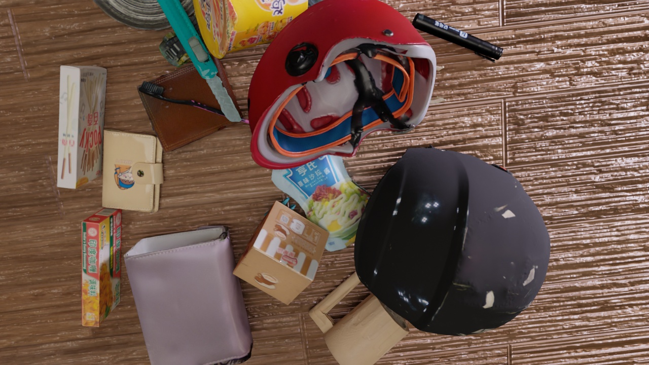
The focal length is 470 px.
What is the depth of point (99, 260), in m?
0.662
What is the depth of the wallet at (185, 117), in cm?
64.9
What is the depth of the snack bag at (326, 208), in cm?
67.8
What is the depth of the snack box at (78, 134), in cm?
62.4
